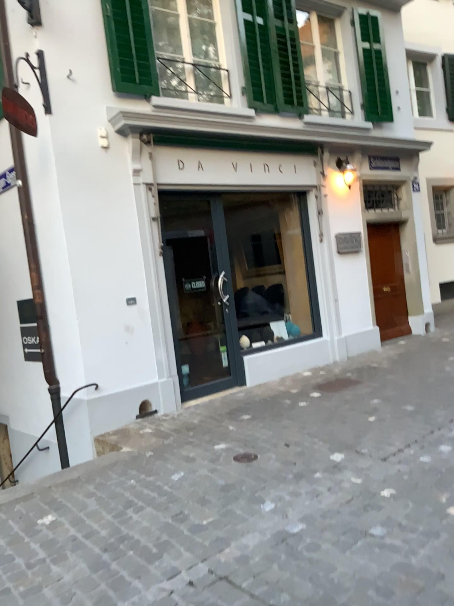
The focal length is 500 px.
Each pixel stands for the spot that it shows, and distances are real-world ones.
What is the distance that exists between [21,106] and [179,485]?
3246 millimetres

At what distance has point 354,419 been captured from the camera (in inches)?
174

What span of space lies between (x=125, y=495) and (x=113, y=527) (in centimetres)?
42

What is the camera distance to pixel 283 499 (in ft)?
10.2

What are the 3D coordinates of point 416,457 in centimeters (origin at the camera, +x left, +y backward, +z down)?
(-130, -346, 110)

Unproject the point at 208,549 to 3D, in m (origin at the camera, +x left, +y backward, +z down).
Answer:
(0.09, -2.65, 1.33)

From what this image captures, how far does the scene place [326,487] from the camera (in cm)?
319

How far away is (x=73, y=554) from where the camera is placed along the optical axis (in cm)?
274

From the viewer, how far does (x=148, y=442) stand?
14.4 ft

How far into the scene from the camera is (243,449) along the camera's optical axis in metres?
4.00

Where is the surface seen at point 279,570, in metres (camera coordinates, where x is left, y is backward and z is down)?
(-0.25, -2.38, 1.29)

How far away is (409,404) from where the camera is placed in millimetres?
4582

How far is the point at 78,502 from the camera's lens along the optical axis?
132 inches

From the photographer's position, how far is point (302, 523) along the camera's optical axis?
2.79 metres
